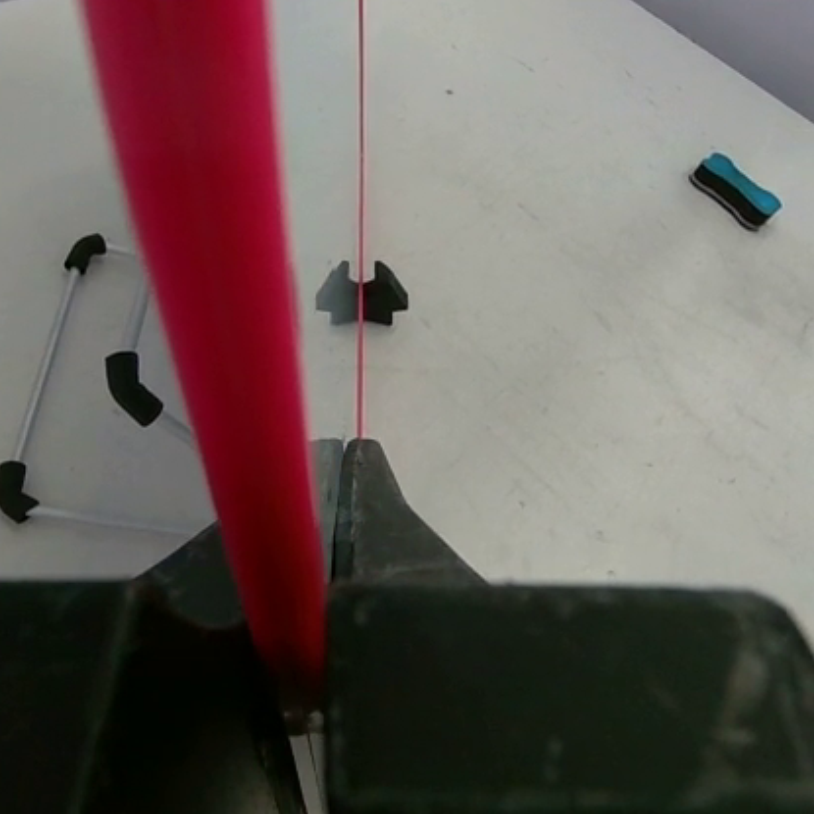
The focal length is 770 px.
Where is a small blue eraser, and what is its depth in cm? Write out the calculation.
Location: (736, 191)
Edge pixels: (700, 162), (769, 220)
Apparent span = sqrt((769 - 700)^2 + (220 - 162)^2) = 90 px
Real span ≈ 7.3 cm
Distance = focal length * real span / apparent span = 770 * 7.3 / 90 = 62.5 cm
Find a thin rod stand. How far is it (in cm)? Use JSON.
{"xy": [75, 385], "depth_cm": 35.5}
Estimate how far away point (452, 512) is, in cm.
37.8
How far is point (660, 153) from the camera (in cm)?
66.3
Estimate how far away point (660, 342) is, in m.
0.510
